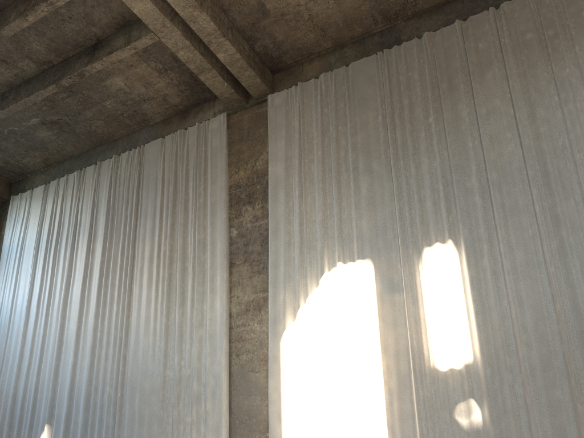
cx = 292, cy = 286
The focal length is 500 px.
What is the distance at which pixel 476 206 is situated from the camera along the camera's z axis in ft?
26.4

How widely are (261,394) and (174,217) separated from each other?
4.64 meters

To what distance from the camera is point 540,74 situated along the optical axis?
8.15 meters

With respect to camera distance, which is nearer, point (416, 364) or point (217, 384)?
point (416, 364)

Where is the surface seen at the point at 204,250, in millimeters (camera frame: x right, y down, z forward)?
(-1852, -776, 10601)

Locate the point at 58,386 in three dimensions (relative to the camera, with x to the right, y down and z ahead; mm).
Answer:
(-5390, 2312, 11567)

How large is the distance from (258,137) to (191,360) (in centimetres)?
498

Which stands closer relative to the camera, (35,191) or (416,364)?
(416,364)

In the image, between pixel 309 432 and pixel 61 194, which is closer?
pixel 309 432

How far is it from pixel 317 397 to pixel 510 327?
325 centimetres

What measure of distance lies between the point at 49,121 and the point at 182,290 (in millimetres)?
6042

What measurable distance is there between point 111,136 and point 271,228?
6.21 m

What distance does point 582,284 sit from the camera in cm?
702

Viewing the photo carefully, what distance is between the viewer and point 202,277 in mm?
10388

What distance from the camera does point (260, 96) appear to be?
36.5ft

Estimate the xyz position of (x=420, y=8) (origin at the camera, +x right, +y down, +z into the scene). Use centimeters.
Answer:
(248, -538, 971)

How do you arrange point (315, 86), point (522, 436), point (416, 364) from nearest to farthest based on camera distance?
point (522, 436) < point (416, 364) < point (315, 86)

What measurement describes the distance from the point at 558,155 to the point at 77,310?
10388 mm

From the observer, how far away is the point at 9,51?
1044cm

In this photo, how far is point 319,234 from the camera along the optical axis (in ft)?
30.4

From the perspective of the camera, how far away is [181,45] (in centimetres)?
971

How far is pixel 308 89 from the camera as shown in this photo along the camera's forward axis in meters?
10.4

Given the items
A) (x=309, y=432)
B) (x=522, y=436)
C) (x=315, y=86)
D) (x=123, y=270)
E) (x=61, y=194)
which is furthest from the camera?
(x=61, y=194)
